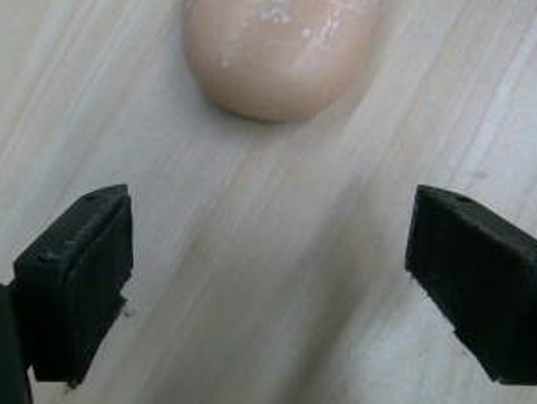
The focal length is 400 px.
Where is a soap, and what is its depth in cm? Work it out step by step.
Location: (274, 35)
Edges: (187, 43), (369, 43)
Size in the image = 369 - 187 = 182 px
True size: about 5.3 cm
Distance from the camera = focal length * true size / size in the image = 400 * 5.3 / 182 = 11.6 cm
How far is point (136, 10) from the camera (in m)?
0.140
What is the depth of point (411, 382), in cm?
11.9
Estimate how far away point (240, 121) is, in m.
0.132
